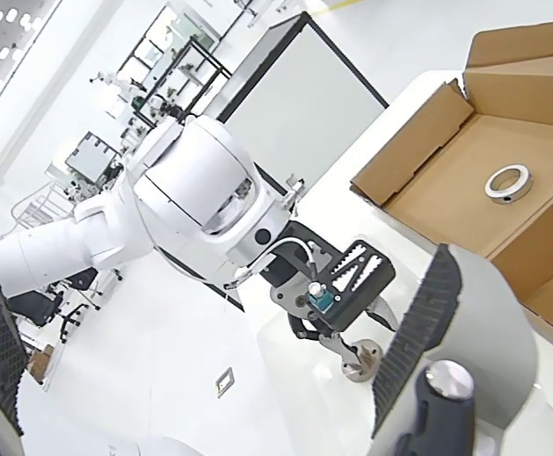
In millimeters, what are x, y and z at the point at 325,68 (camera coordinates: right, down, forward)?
(116, -408, 1138)

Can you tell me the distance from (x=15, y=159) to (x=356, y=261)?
21.241 ft

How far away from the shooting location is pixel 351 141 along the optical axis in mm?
1213

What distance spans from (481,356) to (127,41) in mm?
6355

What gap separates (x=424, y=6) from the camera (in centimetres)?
313.4

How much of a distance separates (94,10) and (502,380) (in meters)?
6.486

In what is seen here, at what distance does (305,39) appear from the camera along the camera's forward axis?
1100 millimetres

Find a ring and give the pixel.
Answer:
(508, 180)

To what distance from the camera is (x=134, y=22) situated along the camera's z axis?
5530 mm

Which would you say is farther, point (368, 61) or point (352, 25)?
point (352, 25)

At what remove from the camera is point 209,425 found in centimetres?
187.9

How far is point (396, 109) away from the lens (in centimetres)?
91.0

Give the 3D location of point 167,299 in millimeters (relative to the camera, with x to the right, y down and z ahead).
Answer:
(-929, 592, 3368)

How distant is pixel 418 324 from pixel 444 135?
655 millimetres

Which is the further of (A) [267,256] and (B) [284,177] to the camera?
(B) [284,177]

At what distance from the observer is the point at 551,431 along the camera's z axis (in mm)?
339

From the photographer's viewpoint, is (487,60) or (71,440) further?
(487,60)

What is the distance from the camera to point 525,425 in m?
0.355
